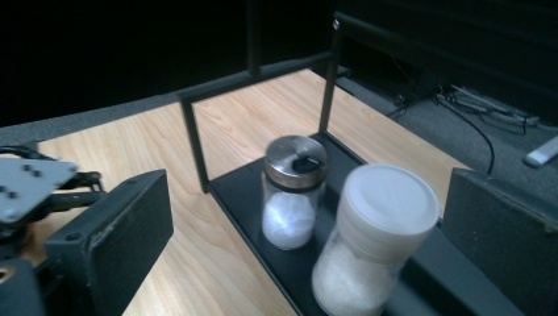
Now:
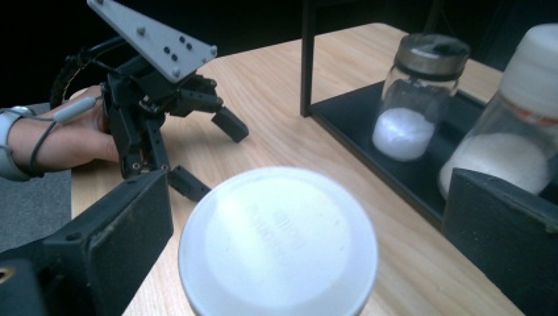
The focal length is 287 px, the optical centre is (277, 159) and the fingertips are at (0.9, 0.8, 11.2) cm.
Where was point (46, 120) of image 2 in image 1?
out of view
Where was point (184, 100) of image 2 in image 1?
[58, 207]
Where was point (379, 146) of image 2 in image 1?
[266, 235]
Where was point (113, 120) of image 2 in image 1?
out of view
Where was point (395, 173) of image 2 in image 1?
[276, 269]
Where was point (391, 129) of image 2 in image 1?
[276, 219]
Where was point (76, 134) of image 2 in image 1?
out of view
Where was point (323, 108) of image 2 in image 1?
[220, 186]
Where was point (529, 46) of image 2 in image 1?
[347, 204]
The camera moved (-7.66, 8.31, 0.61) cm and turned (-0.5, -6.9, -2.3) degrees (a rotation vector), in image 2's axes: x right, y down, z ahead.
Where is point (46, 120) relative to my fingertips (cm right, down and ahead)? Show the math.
Match in image 1: out of view, so can't triangulate
Estimated depth ≈ 22.8 cm
Right of the camera ≈ -18.6 cm
Down from the camera ≈ -3.1 cm
From the fingertips = (right, down, depth) − fingertips = (-18.6, -3.1, 22.8) − (0.9, 0.8, 11.2) = (-19.5, -3.9, 11.6) cm
Would the fingertips close on that exact spot? no
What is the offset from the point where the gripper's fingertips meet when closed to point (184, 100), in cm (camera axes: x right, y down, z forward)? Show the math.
Match in image 1: (58, 207)
Lens distortion: small
Corrected for the turn = (58, 207) rotated by (0.5, 6.9, 2.3) degrees = (107, 193)
Parallax in y = 193 − 100 = 93 px
Pixels from centre = 193 − 159 = 34 px
Depth = (focal length × move down − pixels from centre × move ahead) ÷ parallax = (287 × 8.31 − 34 × 0.61) ÷ 93 = (2384.97 − 20.74) ÷ 93 = 2364.23 ÷ 93 = 25.4 cm
Right of the camera = (x − centre x) × depth ÷ focal length = (184 − 277) × 25.4 ÷ 287 = -8.2 cm
Down from the camera = (y − centre y) × depth ÷ focal length = (100 − 159) × 25.4 ÷ 287 = -5.2 cm
From the fingertips = (right, down, depth) − fingertips = (-8.2, -5.2, 25.4) − (0.9, 0.8, 11.2) = (-9.1, -6.0, 14.2) cm
Would the fingertips close on that exact spot? no
